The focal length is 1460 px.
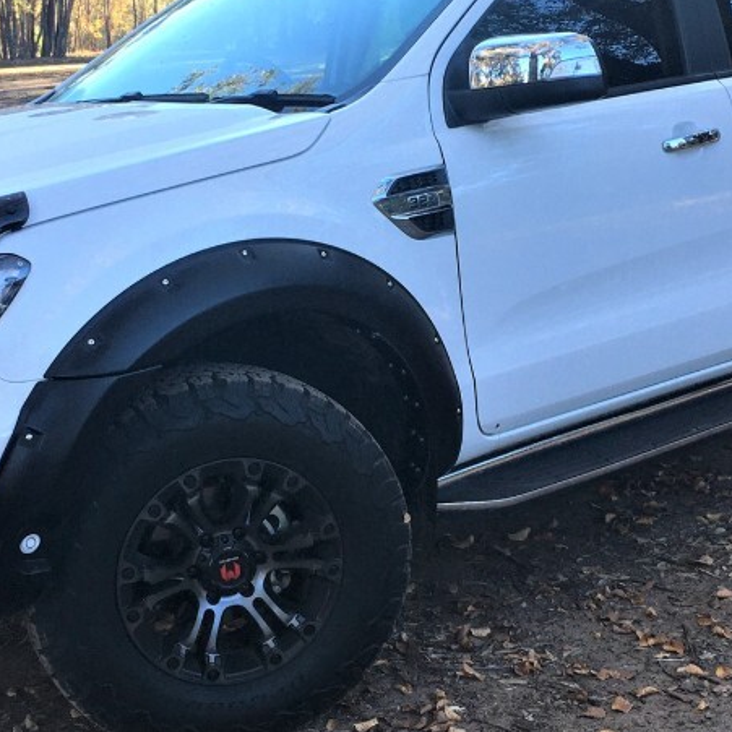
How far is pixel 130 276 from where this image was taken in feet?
10.1

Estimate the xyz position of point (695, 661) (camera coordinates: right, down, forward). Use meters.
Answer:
(0.84, 0.76, 3.79)

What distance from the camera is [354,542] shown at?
335cm

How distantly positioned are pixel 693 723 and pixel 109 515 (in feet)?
4.81

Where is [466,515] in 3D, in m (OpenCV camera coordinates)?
(0.33, 0.49, 4.86)

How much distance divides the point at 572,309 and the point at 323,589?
1045 millimetres

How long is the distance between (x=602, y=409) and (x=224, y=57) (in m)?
1.44

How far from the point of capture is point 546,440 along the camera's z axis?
12.9 ft

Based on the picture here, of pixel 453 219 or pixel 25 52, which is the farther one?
pixel 25 52

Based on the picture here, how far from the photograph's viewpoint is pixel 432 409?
3.61 meters

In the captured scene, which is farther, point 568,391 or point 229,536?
point 568,391

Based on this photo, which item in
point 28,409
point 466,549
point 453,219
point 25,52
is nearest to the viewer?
point 28,409

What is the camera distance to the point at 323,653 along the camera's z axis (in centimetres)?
337

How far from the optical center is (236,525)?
3238 millimetres

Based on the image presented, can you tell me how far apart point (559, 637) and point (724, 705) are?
1.76 ft

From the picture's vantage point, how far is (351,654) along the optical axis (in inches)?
134

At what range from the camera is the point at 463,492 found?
3.65 m

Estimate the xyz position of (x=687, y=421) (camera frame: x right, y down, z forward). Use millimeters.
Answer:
(914, 156, 4172)

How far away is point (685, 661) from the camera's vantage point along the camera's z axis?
3.79 meters

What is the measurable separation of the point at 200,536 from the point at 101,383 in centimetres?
43

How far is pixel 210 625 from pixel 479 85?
149 cm

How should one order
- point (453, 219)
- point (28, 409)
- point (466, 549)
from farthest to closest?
1. point (466, 549)
2. point (453, 219)
3. point (28, 409)

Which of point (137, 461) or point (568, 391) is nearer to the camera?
point (137, 461)
